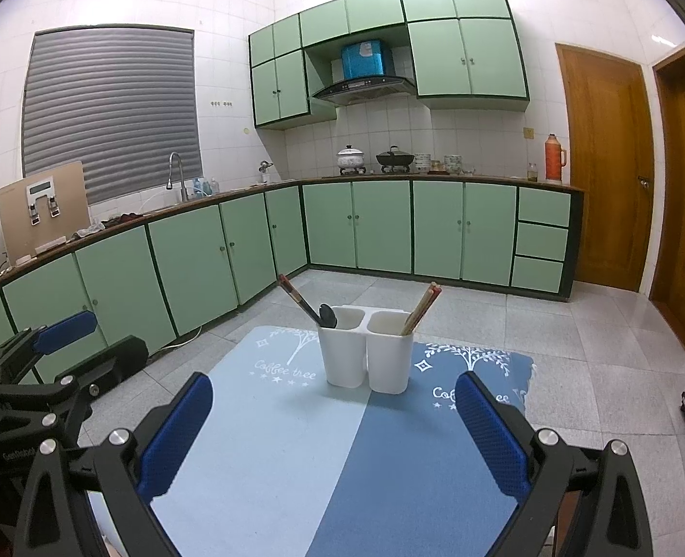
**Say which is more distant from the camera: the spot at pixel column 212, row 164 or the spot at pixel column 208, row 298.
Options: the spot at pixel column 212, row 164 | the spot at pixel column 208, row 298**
the spot at pixel column 212, row 164

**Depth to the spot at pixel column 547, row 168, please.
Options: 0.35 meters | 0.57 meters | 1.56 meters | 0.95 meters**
1.56 meters

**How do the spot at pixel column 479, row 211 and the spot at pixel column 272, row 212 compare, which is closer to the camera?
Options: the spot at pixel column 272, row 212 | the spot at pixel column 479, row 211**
the spot at pixel column 479, row 211

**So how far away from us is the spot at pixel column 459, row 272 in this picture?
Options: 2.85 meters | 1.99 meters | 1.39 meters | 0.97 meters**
1.99 meters

